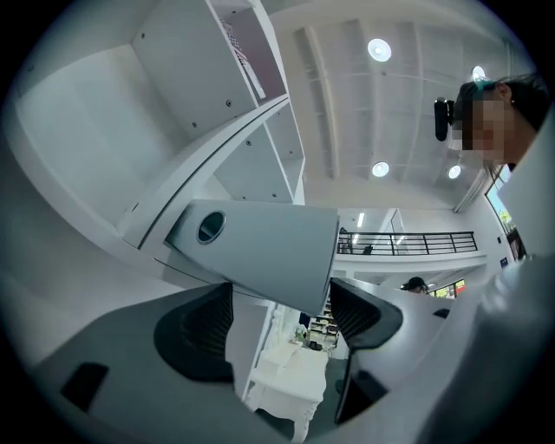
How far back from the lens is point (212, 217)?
Roughly 98 mm from the viewpoint.
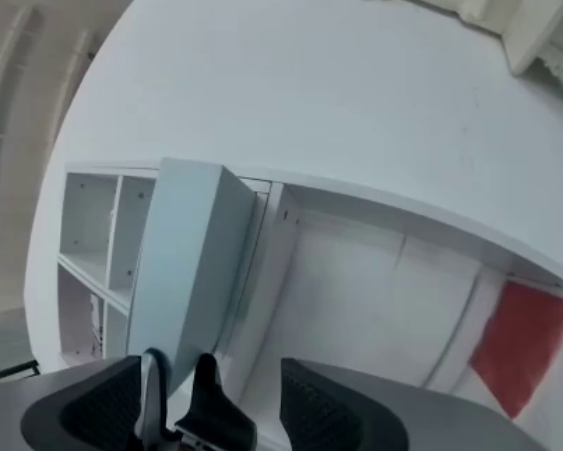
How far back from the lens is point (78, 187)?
Roughly 467 mm from the viewpoint.
